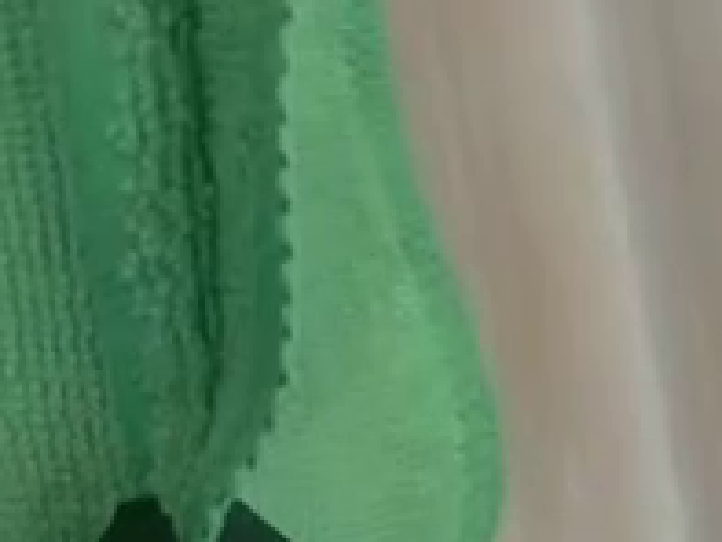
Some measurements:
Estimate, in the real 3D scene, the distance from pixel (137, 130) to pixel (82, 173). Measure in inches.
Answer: 0.3 in
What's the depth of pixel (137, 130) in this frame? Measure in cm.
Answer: 13.2 cm
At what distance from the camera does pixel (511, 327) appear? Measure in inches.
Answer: 6.8 in
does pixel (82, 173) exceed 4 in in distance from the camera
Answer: Yes
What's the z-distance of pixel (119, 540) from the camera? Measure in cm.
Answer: 9.2 cm
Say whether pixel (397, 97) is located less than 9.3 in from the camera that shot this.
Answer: Yes
